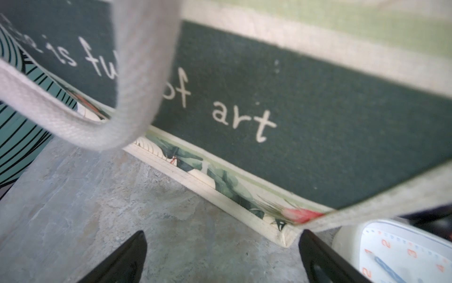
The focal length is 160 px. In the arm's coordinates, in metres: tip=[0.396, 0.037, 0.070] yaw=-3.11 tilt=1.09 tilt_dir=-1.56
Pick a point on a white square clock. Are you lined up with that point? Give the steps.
White square clock: pixel (403, 255)
Where the gripper would land if lowered vertically: (221, 245)
Error right in the picture ≈ 0.137 m
Error up in the picture ≈ -0.009 m
Picture right, in the arm's axes = (cos(yaw), sin(yaw)) = (cos(-3.11), sin(-3.11)) = (-1.000, -0.032)
Picture up, in the arm's axes = (-sin(yaw), cos(yaw)) = (0.032, -1.000)
Move = error right × picture right + error up × picture up = 0.137 × (-1.000, -0.032) + (-0.009) × (0.032, -1.000) = (-0.137, 0.005) m
Goal = tip + move = (0.396, 0.037) + (-0.137, 0.005) = (0.259, 0.042) m
Distance to move = √((-0.137)² + 0.005²) = 0.137 m
Lined up (within 0.02 m)? 0.137 ≥ 0.02, so no
